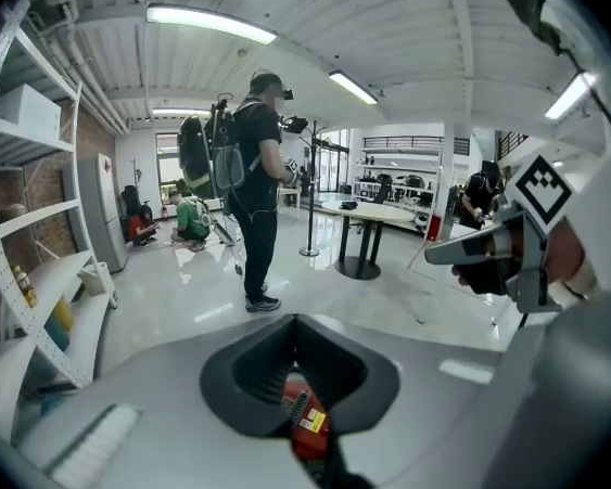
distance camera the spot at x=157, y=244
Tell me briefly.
I'd say 7.1 ft.
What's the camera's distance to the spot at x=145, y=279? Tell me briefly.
4.4 ft or so.
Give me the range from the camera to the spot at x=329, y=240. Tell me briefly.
Approximately 9.0 ft.
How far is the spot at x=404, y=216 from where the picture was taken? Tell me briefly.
I'd estimate 4.5 ft.
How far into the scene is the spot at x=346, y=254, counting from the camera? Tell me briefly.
The spot at x=346, y=254 sits about 7.4 ft away.
